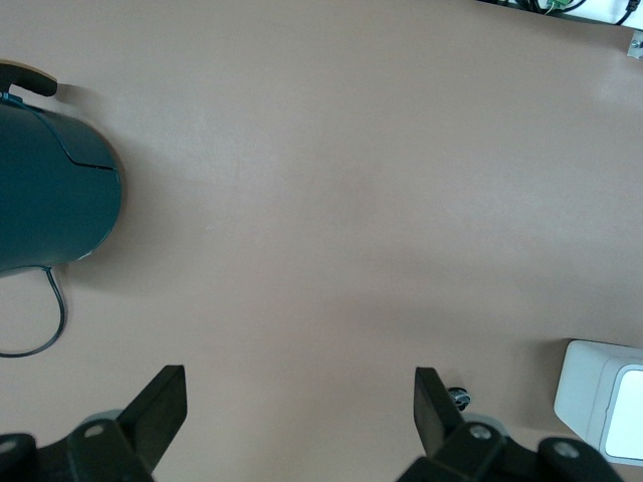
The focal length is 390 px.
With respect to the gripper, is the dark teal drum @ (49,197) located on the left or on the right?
left

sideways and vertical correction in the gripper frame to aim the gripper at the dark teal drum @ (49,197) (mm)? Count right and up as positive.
[-303, 92]

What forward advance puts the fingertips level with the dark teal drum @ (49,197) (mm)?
283

